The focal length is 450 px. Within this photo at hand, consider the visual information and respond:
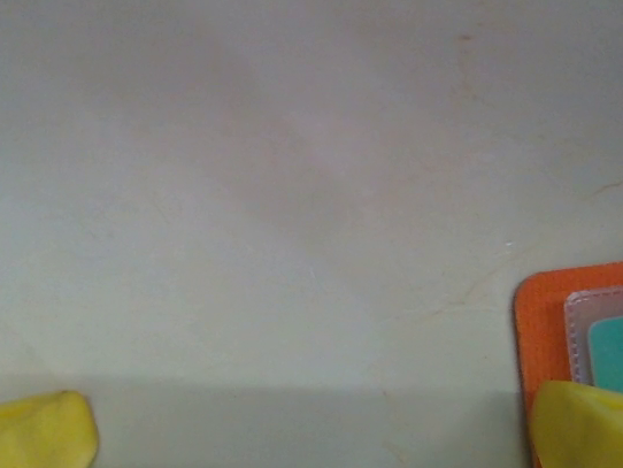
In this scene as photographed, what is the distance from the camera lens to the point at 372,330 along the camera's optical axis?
0.317 ft

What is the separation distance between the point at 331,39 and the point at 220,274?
5.5 cm

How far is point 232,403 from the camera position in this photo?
94 mm

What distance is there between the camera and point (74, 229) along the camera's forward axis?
9.1 centimetres

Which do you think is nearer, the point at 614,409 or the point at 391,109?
the point at 614,409

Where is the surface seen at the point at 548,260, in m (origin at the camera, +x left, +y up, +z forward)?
(-0.052, -0.006, 0.100)

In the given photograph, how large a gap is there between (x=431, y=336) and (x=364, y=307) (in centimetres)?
1.6

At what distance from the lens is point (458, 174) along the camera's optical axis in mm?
99

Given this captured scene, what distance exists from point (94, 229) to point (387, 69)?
0.070 meters

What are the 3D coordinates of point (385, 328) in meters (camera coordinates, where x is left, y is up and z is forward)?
(-0.016, -0.020, 0.097)

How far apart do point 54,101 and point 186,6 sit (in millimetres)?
34

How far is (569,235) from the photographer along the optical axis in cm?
10.1

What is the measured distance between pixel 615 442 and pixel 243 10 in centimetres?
10.3

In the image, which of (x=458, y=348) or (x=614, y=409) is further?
(x=458, y=348)

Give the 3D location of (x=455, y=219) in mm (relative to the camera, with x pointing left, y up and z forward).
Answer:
(-31, 3, 99)

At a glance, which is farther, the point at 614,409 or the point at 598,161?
the point at 598,161

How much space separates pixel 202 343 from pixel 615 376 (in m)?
0.089

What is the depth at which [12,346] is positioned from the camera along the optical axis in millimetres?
90

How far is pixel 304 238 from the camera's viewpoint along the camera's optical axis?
0.096 meters

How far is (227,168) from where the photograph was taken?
9.4 cm

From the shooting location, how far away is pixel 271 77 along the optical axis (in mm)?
95
